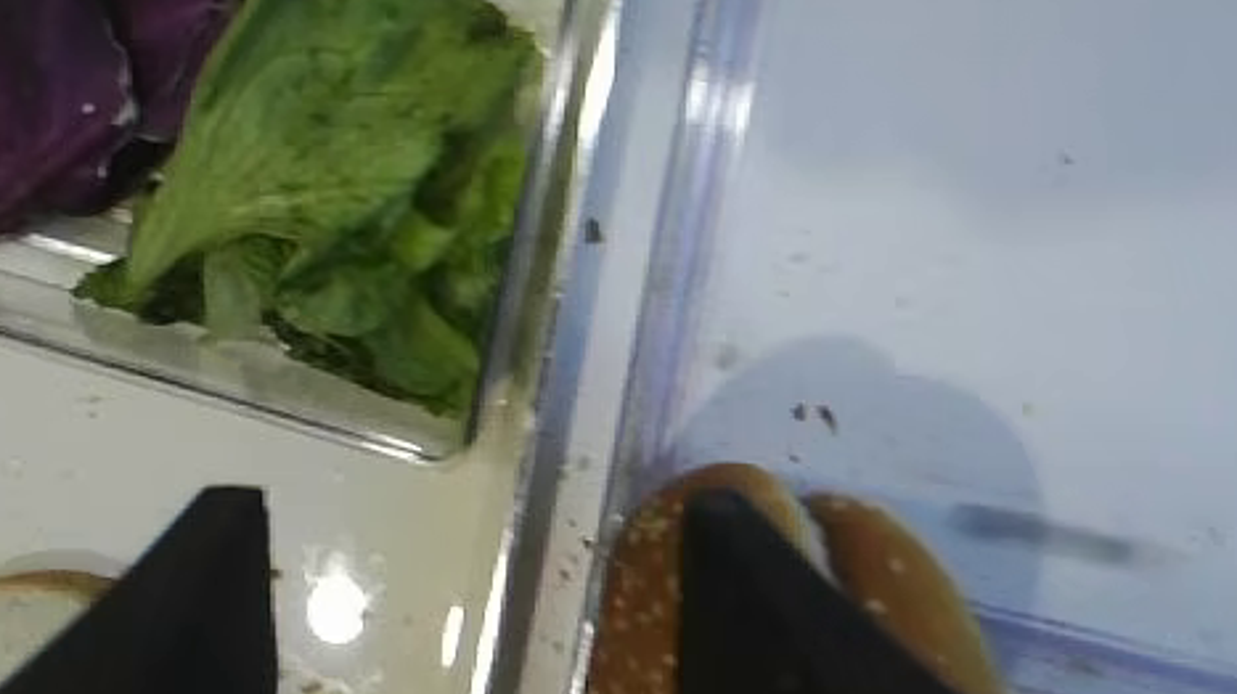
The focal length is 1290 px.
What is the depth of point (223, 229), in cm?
27.5
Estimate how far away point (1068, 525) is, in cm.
29.1
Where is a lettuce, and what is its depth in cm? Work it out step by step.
Position in the image: (343, 144)
Endpoints: (198, 84), (520, 189)
Size in the image = √((520 − 198)² + (189 − 84)²) = 339 px
True size ≈ 7.4 cm
Distance = focal length × true size ÷ size in the image = 1290 × 7.4 ÷ 339 = 28.2 cm
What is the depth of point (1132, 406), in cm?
28.9
